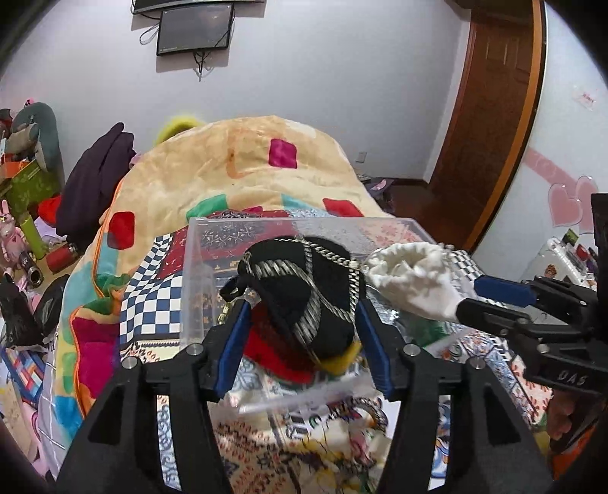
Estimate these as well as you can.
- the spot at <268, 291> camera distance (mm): 143
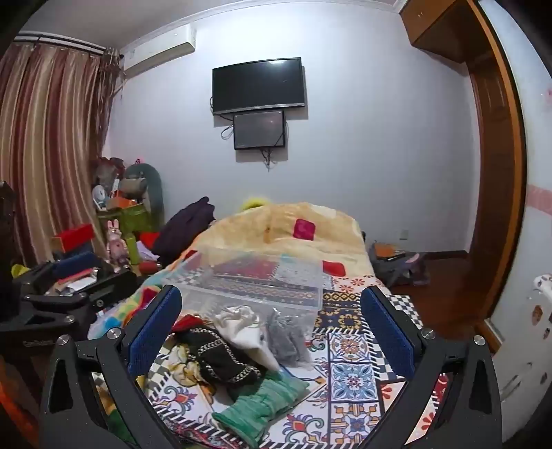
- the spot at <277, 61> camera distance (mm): 1290
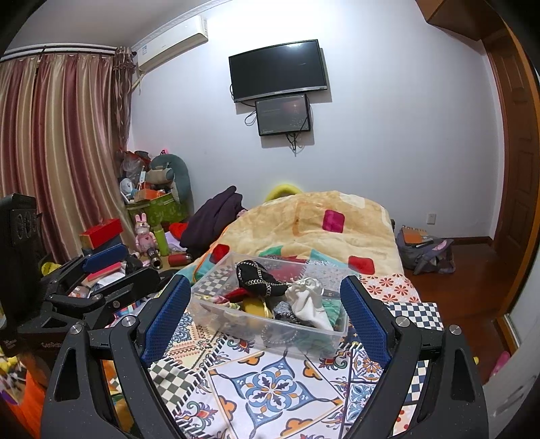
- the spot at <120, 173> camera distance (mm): 1810
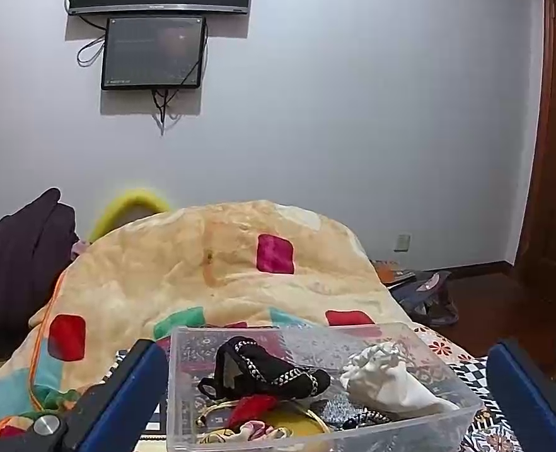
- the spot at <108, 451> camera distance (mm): 73
